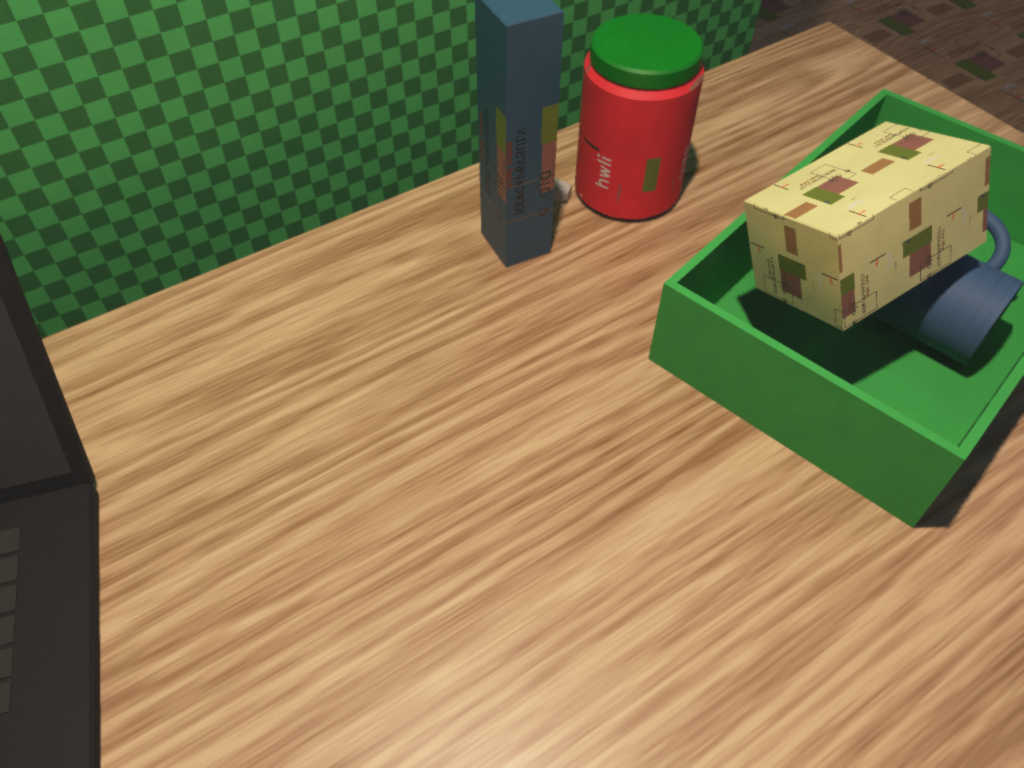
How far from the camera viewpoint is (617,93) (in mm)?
604

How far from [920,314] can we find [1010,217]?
0.561 feet

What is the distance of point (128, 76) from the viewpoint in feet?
2.050

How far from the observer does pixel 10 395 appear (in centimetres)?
48.9

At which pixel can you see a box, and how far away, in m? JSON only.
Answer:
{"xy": [869, 221], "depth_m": 0.482}

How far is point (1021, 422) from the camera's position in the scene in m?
0.568

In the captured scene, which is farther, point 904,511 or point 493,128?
point 493,128

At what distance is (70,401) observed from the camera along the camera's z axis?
0.574 metres

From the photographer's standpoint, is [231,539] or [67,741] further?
[231,539]

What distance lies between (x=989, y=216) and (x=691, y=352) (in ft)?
0.765

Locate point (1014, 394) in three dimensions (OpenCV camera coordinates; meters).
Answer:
(0.345, 0.007, 0.583)

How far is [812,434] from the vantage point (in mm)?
530

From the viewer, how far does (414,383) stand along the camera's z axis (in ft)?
1.921

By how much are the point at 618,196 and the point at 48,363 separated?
418mm

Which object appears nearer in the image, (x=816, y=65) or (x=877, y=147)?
(x=877, y=147)

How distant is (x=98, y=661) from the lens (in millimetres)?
459

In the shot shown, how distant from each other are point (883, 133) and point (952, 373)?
6.81 inches

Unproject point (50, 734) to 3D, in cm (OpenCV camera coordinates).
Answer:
(-23.3, 17.7, 42.8)
